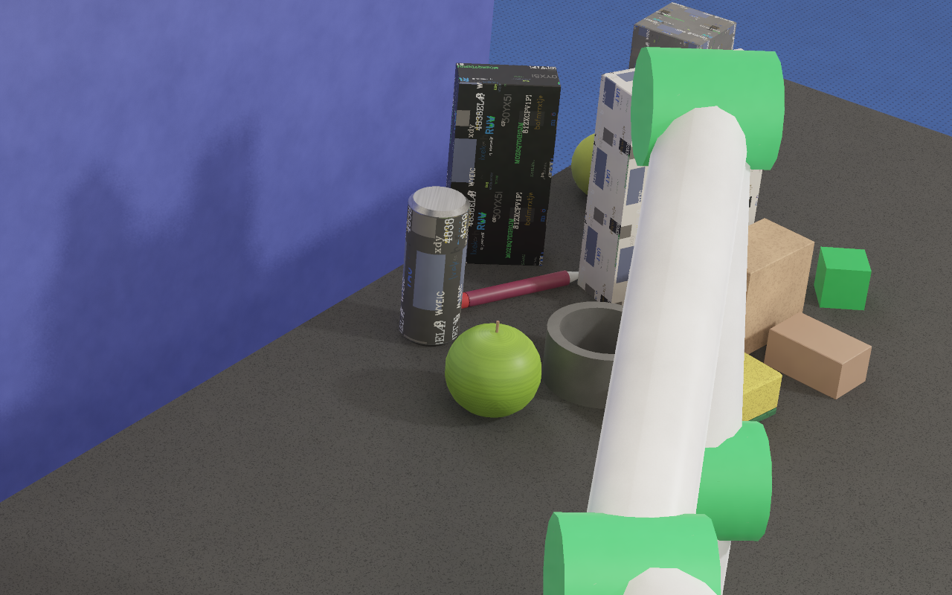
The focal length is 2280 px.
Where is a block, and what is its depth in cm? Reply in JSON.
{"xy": [817, 355], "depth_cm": 196.0}
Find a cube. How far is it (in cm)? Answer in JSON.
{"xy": [842, 278], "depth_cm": 208.6}
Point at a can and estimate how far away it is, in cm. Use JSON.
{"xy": [433, 265], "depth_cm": 194.3}
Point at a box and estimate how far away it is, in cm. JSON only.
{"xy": [504, 158], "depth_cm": 206.7}
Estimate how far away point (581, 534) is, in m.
1.269
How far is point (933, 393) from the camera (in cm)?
198.5
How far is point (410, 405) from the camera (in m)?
1.904
